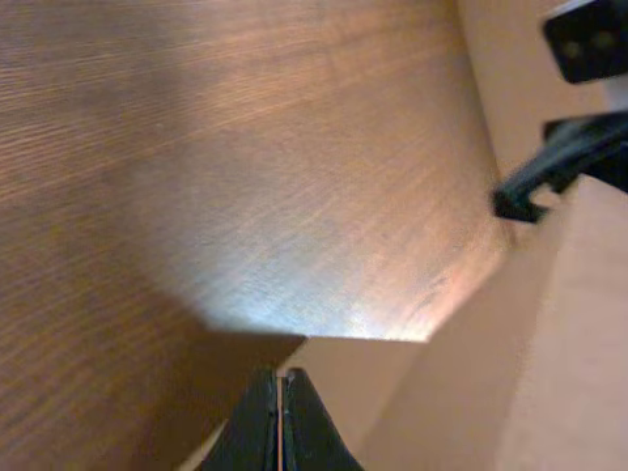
Would pixel (514, 43) be more than 60 in from the camera in this shot? -> No.
Which one's nearer, pixel (114, 284) or pixel (548, 84)? -> pixel (114, 284)
Does the camera see pixel (73, 32) from a shorter distance than pixel (267, 330)? -> Yes.
What's the spatial distance between pixel (114, 284) and pixel (548, 84)? Use inches. Just the number. -> 30.6
